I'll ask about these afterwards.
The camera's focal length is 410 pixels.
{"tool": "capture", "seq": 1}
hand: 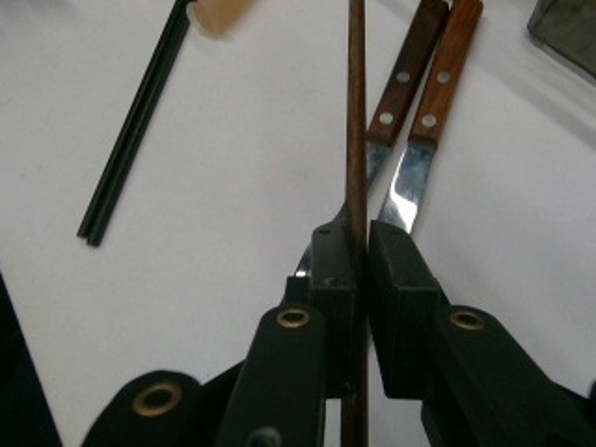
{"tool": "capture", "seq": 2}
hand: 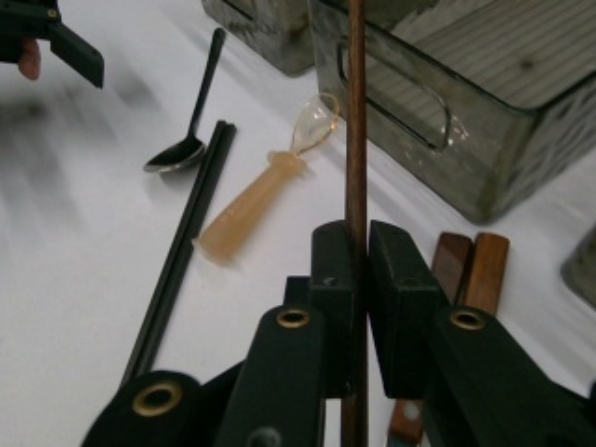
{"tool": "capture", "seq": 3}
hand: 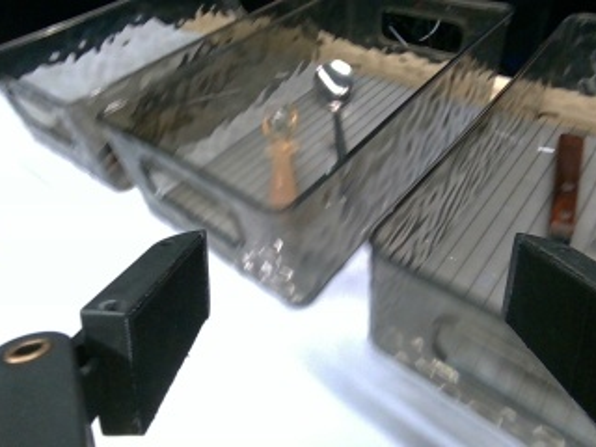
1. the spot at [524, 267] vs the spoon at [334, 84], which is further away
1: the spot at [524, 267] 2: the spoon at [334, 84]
2
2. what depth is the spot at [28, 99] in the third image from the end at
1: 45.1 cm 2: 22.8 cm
2
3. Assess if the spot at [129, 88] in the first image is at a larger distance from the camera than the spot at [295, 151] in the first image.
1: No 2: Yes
2
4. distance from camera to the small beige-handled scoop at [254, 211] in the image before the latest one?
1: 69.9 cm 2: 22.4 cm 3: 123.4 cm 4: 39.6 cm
2
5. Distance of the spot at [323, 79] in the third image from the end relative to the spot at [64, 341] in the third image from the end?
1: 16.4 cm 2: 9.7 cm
1
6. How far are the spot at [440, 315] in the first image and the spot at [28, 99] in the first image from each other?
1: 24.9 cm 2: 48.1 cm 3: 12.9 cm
1
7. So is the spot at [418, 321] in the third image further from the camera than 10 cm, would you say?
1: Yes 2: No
1
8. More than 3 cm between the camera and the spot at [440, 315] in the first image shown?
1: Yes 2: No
1
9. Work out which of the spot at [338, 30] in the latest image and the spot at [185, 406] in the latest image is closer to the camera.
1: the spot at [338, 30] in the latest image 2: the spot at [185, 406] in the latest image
2
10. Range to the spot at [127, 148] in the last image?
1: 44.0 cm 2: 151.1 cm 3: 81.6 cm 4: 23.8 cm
4
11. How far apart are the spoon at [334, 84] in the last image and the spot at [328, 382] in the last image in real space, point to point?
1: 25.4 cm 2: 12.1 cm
1
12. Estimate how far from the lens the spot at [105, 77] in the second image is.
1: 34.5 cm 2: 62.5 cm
1
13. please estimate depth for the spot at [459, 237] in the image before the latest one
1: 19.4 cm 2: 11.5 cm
1
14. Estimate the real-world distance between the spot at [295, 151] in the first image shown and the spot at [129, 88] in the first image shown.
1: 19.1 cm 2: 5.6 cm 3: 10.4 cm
3
